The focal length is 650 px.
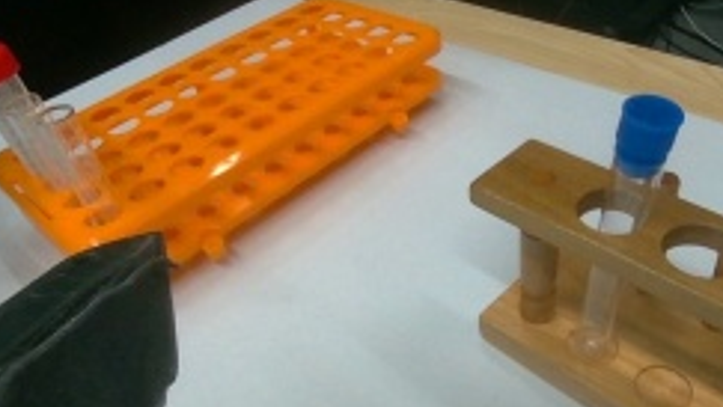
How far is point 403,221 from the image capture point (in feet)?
1.117

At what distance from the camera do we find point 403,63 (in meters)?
0.380

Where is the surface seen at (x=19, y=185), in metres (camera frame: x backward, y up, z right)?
(-0.340, 0.009, -0.170)

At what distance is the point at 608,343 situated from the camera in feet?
0.753

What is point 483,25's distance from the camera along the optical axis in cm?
54.4

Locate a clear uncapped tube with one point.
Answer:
(66, 141)

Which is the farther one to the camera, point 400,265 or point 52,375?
point 400,265

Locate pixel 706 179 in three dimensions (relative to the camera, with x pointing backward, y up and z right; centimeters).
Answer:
(-32.2, 1.3, 18.0)

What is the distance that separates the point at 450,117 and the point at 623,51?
0.167m

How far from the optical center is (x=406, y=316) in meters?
0.290

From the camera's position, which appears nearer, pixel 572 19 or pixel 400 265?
pixel 400 265

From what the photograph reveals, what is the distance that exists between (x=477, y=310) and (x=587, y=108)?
0.175m

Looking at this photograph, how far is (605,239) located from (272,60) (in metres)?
0.269

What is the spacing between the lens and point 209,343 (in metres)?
0.300

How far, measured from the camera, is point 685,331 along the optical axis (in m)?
0.237

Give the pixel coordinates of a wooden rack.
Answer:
(685, 313)

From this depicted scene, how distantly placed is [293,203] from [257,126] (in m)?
0.047

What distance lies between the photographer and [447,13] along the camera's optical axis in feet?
1.891

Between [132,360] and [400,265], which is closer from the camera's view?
[132,360]
